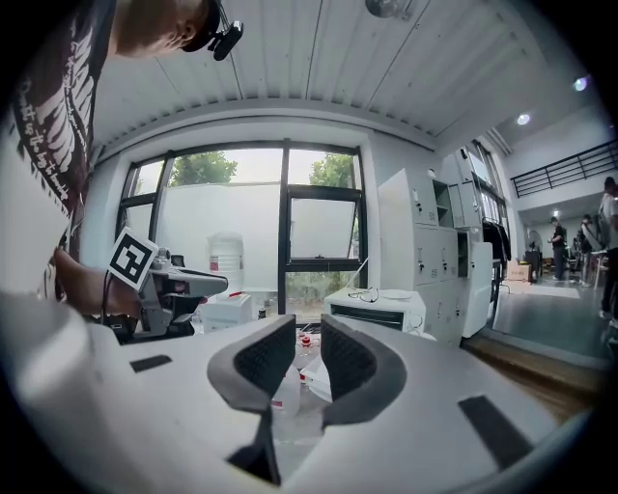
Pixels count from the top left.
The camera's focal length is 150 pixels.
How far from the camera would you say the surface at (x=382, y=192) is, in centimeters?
about 125.2 cm
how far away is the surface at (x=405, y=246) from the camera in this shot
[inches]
about 38.6 in
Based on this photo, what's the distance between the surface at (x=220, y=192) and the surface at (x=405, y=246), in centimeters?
about 189.5 cm
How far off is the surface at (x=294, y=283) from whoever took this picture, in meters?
about 1.585 m
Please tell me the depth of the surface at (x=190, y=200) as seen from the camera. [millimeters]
about 1415 mm
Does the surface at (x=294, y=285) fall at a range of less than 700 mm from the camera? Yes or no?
no
